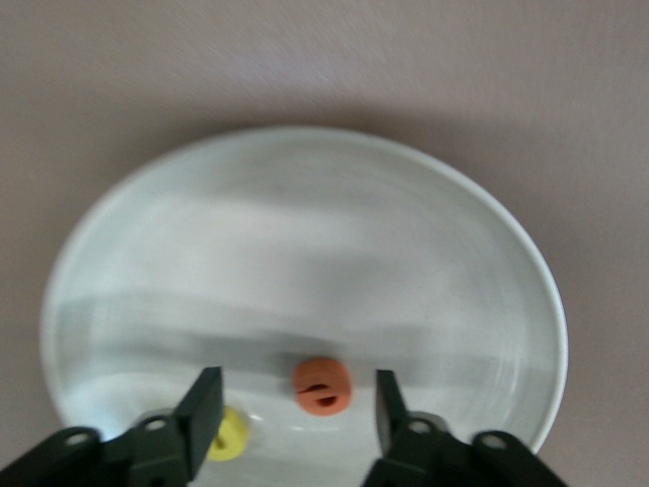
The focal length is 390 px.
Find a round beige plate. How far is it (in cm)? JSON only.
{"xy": [487, 305], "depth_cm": 15.8}
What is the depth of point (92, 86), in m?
0.140
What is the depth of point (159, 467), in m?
0.090
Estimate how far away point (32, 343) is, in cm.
17.8
